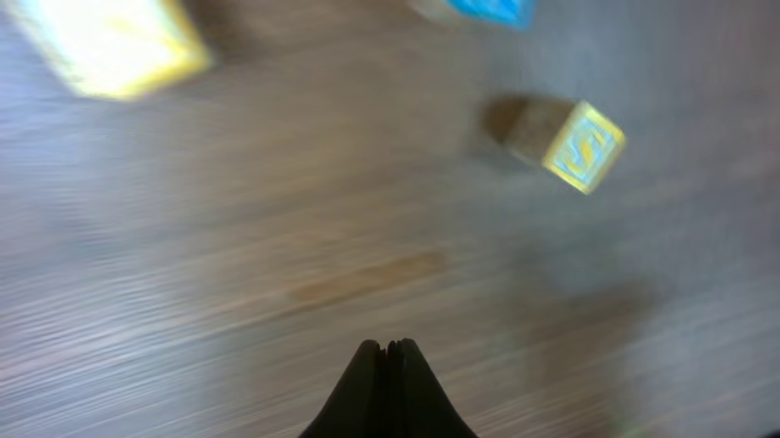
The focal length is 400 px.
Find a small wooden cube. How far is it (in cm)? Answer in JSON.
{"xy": [564, 138], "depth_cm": 16.1}
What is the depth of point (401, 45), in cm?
15.7
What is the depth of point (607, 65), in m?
0.19
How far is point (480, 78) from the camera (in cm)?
17.2
